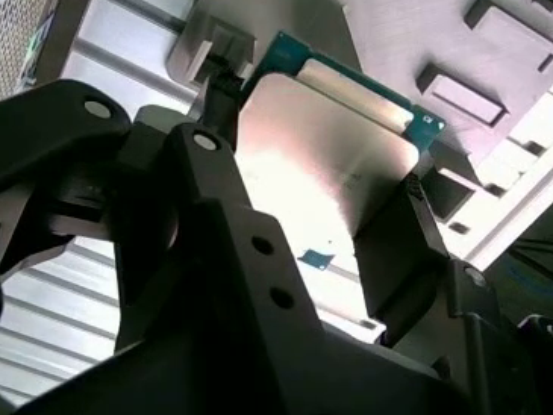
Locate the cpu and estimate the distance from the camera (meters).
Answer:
(323, 176), 0.148 meters

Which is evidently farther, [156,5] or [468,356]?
[156,5]

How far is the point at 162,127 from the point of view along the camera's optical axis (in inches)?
4.80

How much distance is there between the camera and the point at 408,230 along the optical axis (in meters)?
0.139

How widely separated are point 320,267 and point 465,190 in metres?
0.251

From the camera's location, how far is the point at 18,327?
0.508 meters

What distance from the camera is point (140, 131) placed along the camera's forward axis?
0.117 metres

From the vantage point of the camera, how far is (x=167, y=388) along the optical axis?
0.227 ft

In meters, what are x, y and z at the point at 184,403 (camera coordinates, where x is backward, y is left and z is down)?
(-0.069, 0.011, 0.023)

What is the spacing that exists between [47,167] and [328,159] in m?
0.072

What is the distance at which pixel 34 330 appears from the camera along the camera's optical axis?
51.1cm

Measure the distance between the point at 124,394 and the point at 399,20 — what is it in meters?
0.327

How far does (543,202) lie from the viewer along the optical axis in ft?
1.449

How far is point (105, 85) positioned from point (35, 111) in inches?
11.62

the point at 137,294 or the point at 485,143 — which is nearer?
the point at 137,294

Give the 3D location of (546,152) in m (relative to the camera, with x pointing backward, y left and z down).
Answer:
(-0.419, -0.186, -0.038)

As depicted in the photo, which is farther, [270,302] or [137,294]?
[137,294]

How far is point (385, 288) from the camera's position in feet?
0.453
